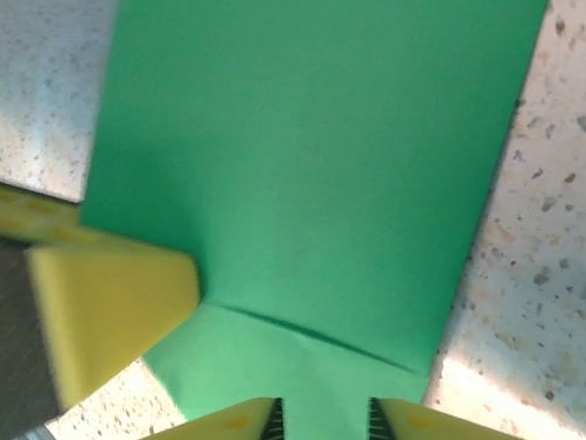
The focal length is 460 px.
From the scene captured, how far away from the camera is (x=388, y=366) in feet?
0.39

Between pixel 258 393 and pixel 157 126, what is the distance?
0.07m

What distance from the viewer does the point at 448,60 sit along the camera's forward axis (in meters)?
0.11

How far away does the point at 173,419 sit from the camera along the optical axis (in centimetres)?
19.3

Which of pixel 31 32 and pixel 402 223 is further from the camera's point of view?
pixel 31 32

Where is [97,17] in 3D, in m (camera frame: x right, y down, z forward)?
(-0.084, -0.087, 0.209)

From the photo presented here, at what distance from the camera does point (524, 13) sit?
100mm

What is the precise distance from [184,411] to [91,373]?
0.04m

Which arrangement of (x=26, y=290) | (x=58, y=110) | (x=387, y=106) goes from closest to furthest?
(x=26, y=290) → (x=387, y=106) → (x=58, y=110)

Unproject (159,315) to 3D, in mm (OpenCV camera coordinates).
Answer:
(-31, 23, 110)

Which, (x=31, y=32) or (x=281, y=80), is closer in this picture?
(x=281, y=80)

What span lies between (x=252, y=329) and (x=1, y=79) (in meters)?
0.24

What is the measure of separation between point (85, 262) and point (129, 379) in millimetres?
139

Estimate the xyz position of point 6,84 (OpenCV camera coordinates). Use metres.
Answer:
(-0.160, -0.075, 0.271)

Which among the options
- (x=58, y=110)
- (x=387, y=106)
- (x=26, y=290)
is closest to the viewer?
(x=26, y=290)

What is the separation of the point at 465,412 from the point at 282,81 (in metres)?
0.10

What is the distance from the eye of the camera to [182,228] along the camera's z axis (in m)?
0.12

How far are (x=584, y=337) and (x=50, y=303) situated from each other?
0.11 metres

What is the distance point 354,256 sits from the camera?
0.12 metres

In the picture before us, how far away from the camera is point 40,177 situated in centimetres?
25.4

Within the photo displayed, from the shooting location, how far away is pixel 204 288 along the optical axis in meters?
0.12

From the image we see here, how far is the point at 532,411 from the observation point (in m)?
0.10
